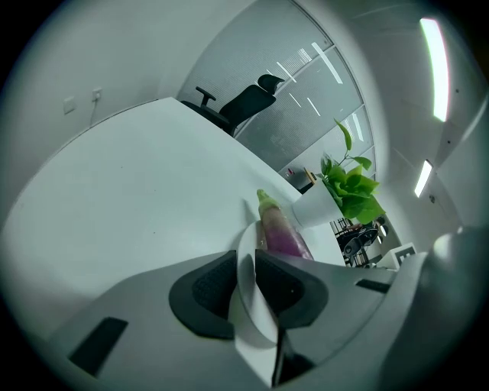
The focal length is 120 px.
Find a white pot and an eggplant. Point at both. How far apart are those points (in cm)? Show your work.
White pot: pixel (316, 208), depth ≈ 22.9 cm
Eggplant: pixel (283, 238), depth ≈ 11.4 cm
Difference across the image ≈ 11.7 cm
Depth difference = 22.9 - 11.4 = 11.5 cm
Total distance = √(difference across the image² + depth difference²) = √(11.7² + 11.5²) = 16.4 cm
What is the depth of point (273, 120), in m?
1.572
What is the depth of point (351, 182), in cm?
21.2
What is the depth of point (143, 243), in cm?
6.3
